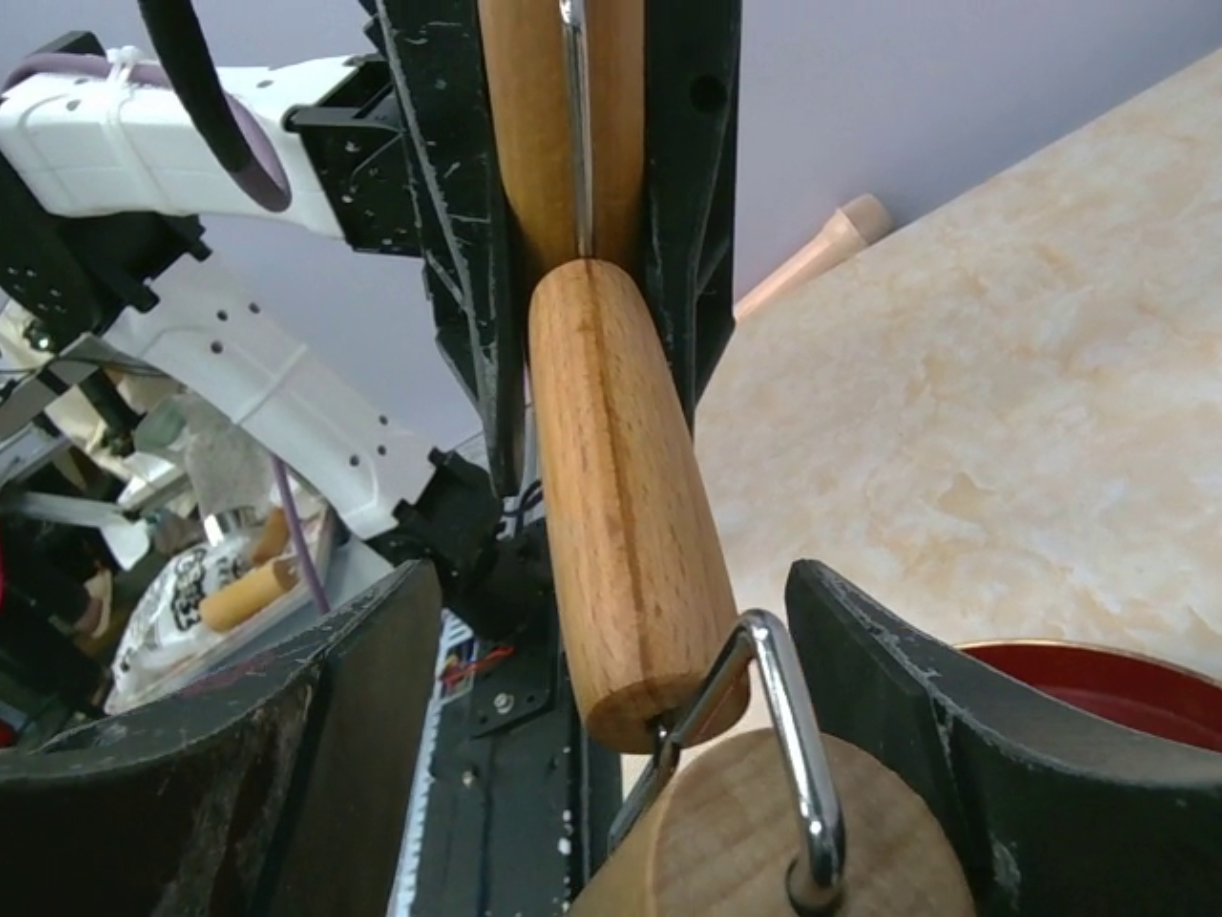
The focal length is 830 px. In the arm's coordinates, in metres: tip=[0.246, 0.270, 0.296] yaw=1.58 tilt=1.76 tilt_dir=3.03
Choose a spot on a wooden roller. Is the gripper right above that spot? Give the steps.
Wooden roller: at (699, 860)
Where the gripper would land: (614, 578)
Gap right in the picture ≈ 0.027 m
Gap up in the picture ≈ -0.073 m
Picture right, in the arm's axes = (cos(yaw), sin(yaw)) = (cos(1.58), sin(1.58)) = (-0.009, 1.000)
Picture up, in the arm's axes = (-sin(yaw), cos(yaw)) = (-1.000, -0.009)
Move = gap right · picture right + gap up · picture up = 0.027 · (-0.009, 1.000) + (-0.073) · (-1.000, -0.009) = (0.073, 0.028) m
Goal = tip + move = (0.246, 0.270) + (0.073, 0.028) = (0.319, 0.298) m
Length of the move = √(0.073² + 0.028²) = 0.078 m
Lined up (within 0.02 m)? 0.078 ≥ 0.02, so no
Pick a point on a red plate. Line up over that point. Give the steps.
Red plate: at (1121, 686)
Where the gripper would land: (614, 578)
Gap right in the picture ≈ 0.095 m
Gap up in the picture ≈ 0.117 m (measured parallel to the ground, though from here the point appears below the landing spot)
Picture right, in the arm's axes = (cos(yaw), sin(yaw)) = (cos(1.58), sin(1.58)) = (-0.009, 1.000)
Picture up, in the arm's axes = (-sin(yaw), cos(yaw)) = (-1.000, -0.009)
Move = gap right · picture right + gap up · picture up = 0.095 · (-0.009, 1.000) + 0.117 · (-1.000, -0.009) = (-0.118, 0.094) m
Goal = tip + move = (0.246, 0.270) + (-0.118, 0.094) = (0.128, 0.364) m
Length of the move = √((-0.118)² + 0.094²) = 0.151 m
Lined up before the move (within 0.02 m)? 0.151 ≥ 0.02, so no
